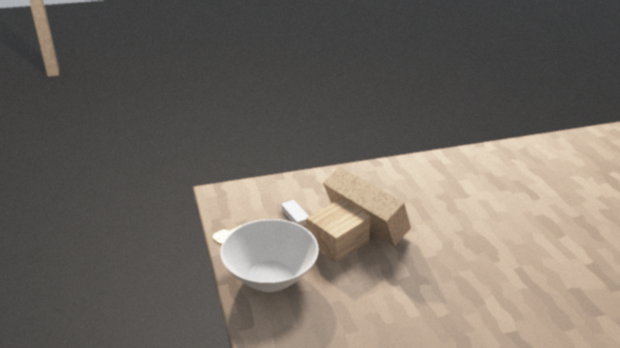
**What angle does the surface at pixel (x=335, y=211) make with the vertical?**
90 degrees

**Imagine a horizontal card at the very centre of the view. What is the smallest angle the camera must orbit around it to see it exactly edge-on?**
33 degrees

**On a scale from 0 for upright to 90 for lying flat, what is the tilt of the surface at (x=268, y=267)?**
90 degrees

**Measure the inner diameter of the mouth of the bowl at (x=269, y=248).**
5.4 in

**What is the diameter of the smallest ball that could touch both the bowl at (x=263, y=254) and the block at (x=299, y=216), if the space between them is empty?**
2.6 in

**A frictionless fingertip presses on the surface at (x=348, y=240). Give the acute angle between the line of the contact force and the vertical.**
90 degrees

